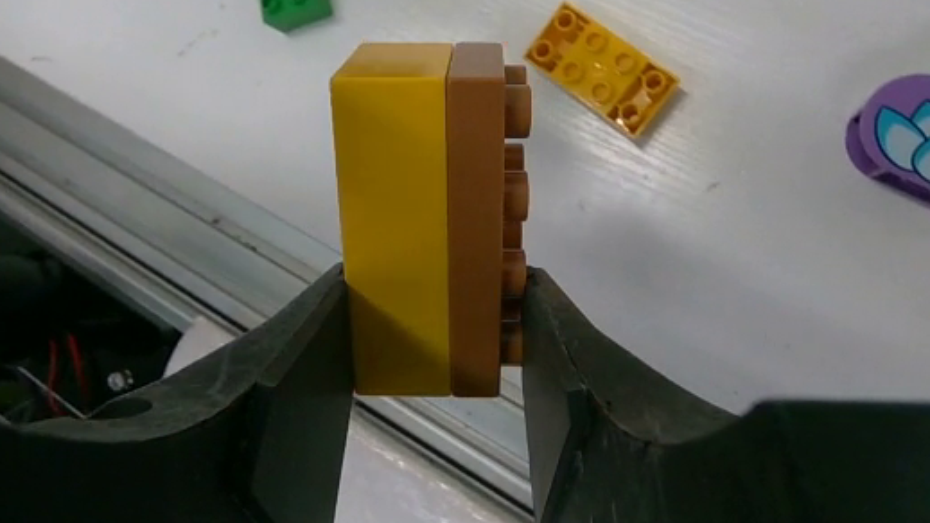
breadth of the yellow lego at pixel (577, 51) = 3.1 cm
the yellow lego at pixel (577, 51) major axis length = 6.2 cm
deeper of the yellow brick at pixel (388, 92) and the yellow lego at pixel (577, 51) = The yellow lego
